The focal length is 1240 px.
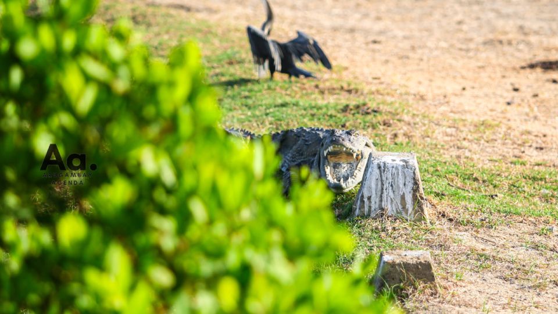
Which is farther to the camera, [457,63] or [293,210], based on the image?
[457,63]

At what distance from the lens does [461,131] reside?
51.0 ft

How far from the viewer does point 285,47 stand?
19406 millimetres

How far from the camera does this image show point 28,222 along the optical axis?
421 cm

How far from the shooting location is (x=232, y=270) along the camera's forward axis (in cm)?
285

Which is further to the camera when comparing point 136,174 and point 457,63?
point 457,63

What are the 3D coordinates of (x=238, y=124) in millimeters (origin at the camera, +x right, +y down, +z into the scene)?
(-519, -422, 15953)

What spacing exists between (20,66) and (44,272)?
60cm

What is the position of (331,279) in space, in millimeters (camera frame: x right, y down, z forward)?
(125, 294, 2971)

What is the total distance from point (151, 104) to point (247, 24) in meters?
24.1

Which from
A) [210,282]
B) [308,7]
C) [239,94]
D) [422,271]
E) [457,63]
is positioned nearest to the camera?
[210,282]

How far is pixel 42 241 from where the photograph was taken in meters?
3.19

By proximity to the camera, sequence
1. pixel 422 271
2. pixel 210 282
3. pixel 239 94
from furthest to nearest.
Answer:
pixel 239 94 → pixel 422 271 → pixel 210 282

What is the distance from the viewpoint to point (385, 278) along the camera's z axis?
766 centimetres

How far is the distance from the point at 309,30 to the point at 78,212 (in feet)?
78.9

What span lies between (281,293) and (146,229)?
478mm

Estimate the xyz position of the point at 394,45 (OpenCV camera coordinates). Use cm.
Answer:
(240, -230, 2566)

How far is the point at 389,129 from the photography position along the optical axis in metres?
15.1

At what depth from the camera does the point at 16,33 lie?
3.39 meters

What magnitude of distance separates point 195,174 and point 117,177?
186 mm

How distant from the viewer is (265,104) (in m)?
17.4

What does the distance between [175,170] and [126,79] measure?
370mm

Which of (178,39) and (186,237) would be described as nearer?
(186,237)
